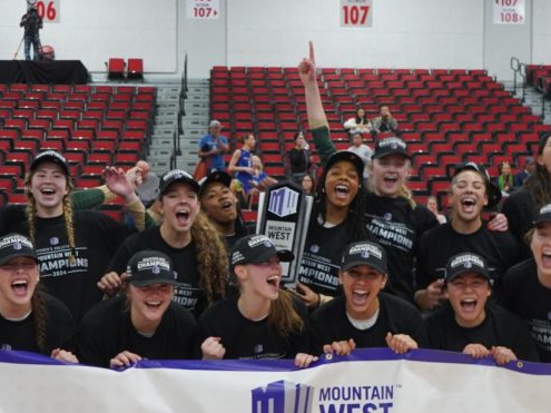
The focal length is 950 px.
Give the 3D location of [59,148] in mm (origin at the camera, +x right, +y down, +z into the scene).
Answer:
(-3850, -1016, 17171)

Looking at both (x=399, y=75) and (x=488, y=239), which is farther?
(x=399, y=75)

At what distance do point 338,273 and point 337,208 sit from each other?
34 cm

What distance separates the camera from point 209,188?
5.17 m

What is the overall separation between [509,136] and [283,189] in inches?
574

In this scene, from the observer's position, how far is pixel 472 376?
3961 millimetres

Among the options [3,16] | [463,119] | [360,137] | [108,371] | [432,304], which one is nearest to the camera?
[108,371]

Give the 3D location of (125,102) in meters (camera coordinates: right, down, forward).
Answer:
(-3.21, -2.19, 20.63)

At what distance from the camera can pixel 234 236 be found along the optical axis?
17.4 feet

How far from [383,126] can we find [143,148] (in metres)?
4.74

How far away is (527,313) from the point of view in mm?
4459

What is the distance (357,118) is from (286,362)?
48.1 ft

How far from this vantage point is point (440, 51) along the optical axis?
970 inches

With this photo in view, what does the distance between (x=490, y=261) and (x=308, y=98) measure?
168cm

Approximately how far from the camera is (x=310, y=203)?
16.7 ft

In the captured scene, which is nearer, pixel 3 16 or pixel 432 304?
pixel 432 304

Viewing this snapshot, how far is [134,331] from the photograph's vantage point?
417 centimetres

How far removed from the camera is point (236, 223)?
5.36 metres

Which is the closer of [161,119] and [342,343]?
[342,343]

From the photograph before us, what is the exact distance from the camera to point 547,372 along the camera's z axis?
3.95m

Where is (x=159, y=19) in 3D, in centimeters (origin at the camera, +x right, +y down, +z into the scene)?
(-289, -464, 2429)

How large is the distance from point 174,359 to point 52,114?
1578 cm

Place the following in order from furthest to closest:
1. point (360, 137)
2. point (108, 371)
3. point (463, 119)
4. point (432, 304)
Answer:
point (463, 119) → point (360, 137) → point (432, 304) → point (108, 371)
